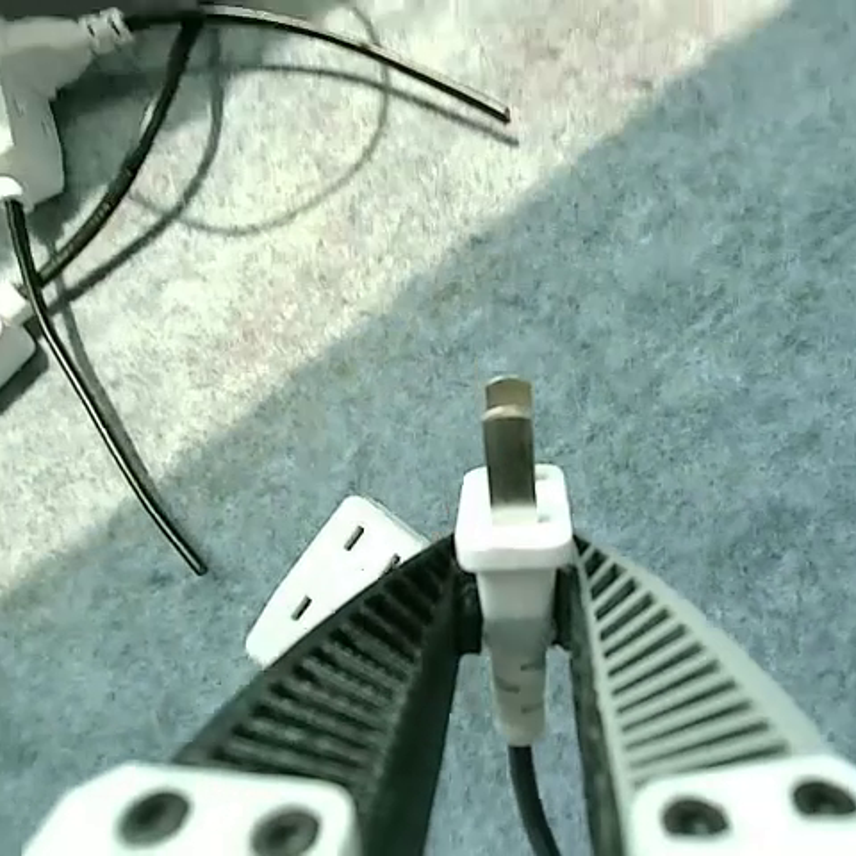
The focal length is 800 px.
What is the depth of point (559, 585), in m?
0.123
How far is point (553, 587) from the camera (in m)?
0.121
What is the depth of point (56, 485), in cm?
24.1
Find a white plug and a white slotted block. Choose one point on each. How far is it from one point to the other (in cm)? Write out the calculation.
White plug: pixel (505, 530), depth ≈ 11.6 cm
White slotted block: pixel (329, 582), depth ≈ 21.0 cm
Difference in the image plane ≈ 5.5 cm
Depth difference = 21.0 - 11.6 = 9.4 cm
Distance = √(difference in the image plane² + depth difference²) = √(5.5² + 9.4²) = 10.9 cm
